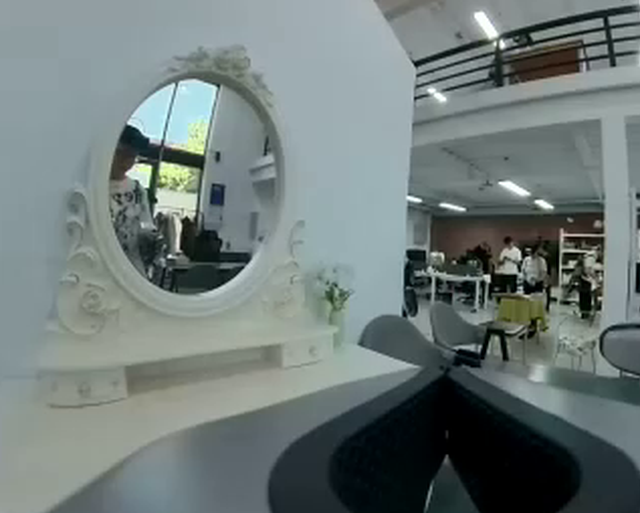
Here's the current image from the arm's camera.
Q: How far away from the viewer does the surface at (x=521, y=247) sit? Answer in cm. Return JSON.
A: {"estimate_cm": 459.7}
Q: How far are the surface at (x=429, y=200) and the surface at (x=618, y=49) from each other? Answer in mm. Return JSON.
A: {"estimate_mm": 3346}
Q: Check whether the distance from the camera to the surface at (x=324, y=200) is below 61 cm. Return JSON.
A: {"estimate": false}
